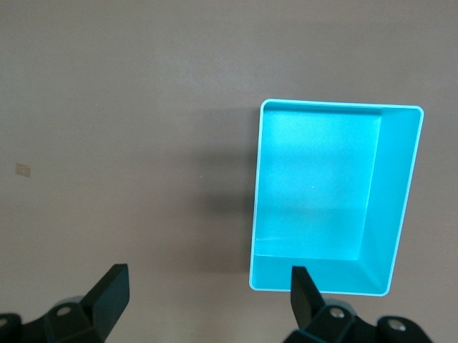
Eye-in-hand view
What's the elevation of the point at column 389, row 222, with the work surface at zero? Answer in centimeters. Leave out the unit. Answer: 7.4
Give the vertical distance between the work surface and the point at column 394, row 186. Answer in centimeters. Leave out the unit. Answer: 7.2
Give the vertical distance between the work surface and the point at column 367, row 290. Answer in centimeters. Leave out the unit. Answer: 9.2
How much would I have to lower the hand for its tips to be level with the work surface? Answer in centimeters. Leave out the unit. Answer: 37.4
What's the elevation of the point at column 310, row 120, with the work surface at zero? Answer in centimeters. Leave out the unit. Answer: 0.0
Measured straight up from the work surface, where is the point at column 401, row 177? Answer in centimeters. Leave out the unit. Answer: 8.5
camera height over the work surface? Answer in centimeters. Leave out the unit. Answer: 52.0
